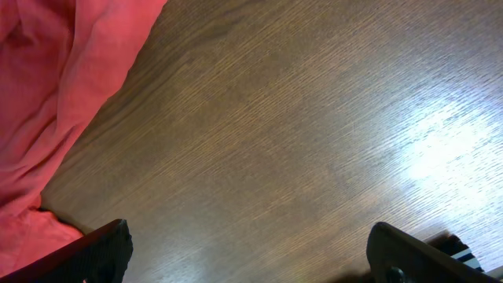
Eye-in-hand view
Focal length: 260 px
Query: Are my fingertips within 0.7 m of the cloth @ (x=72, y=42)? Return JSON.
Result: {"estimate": true}
